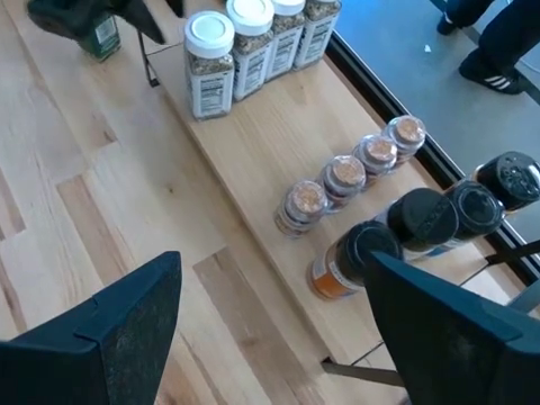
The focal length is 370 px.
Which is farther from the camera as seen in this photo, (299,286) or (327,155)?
(327,155)

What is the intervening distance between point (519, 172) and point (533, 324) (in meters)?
0.29

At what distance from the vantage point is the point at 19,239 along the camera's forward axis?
36.3cm

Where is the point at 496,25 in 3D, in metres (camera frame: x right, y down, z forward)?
(0.843, -0.663, 1.424)

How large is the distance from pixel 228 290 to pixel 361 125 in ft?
0.80

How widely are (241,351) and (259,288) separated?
0.215ft

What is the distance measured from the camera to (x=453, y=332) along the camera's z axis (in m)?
0.07

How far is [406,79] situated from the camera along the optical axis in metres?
1.63

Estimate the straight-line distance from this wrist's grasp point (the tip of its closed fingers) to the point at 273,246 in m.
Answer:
0.25

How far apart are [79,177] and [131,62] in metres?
0.18

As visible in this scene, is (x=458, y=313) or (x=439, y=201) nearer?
(x=458, y=313)

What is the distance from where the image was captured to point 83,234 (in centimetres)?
37.7

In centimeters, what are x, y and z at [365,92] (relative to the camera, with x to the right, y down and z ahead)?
(12.8, -14.9, 50.6)

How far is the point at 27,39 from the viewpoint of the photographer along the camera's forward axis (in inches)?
18.16

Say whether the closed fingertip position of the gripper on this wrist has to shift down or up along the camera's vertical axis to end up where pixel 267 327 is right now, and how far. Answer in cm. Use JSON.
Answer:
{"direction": "down", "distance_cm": 11.0}

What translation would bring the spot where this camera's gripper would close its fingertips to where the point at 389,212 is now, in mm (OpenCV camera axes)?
(90, -12, 180)

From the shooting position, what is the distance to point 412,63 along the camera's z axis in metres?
1.67

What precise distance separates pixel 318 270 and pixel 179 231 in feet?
0.54

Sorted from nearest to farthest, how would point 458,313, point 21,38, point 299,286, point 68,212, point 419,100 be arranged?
1. point 458,313
2. point 299,286
3. point 68,212
4. point 21,38
5. point 419,100

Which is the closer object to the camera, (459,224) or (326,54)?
(459,224)

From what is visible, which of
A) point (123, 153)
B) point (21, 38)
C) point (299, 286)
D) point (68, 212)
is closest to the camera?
point (299, 286)

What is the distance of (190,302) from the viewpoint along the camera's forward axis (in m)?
0.37

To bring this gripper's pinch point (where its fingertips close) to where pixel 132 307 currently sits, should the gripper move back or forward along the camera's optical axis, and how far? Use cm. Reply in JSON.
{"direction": "back", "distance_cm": 4.1}

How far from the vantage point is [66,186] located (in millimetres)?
394

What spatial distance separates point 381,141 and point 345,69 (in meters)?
0.20

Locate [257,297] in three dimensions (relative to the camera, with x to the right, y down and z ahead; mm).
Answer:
(-14, 100, 384)

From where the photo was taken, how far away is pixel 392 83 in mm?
1607
